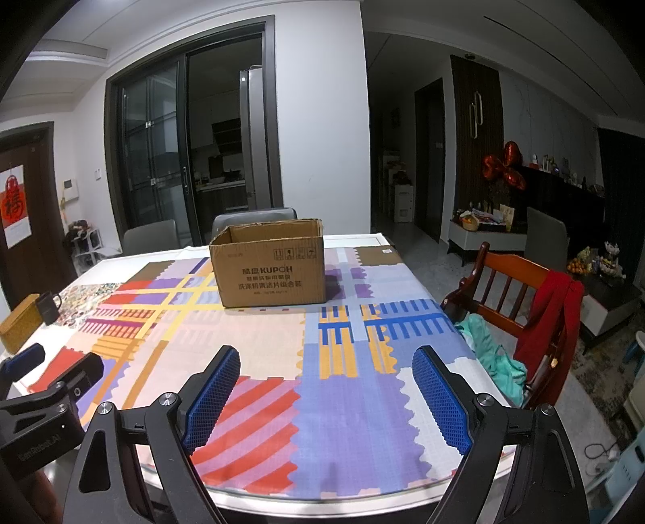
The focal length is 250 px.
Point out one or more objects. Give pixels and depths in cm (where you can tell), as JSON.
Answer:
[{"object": "wooden chair", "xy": [516, 304]}, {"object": "open brown cardboard box", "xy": [270, 265], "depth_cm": 48.3}, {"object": "patchwork cloth", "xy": [250, 343], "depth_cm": 42.8}]

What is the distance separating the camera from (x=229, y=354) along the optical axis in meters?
0.099

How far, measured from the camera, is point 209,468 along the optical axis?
0.211m

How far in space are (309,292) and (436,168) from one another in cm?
300.6

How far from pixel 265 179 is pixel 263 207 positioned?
224 millimetres

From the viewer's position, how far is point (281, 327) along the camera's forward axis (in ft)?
1.540

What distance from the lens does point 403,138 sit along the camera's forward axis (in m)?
3.466

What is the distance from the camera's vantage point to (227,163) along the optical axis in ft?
11.498

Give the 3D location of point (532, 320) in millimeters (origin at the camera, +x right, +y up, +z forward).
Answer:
(542, -113, 482)

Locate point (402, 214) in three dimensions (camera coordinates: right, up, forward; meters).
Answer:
(1.185, 0.985, 3.648)

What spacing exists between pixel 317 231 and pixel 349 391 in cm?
39.2

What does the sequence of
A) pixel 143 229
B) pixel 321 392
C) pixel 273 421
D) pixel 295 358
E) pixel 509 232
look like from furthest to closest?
pixel 509 232, pixel 143 229, pixel 295 358, pixel 321 392, pixel 273 421

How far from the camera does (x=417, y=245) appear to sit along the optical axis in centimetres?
283.3

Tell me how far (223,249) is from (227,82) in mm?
3648

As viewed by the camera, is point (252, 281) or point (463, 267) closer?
point (252, 281)

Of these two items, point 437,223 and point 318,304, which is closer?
point 318,304

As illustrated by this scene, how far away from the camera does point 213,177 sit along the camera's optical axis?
11.778 feet

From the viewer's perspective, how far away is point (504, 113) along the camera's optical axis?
1.806 m
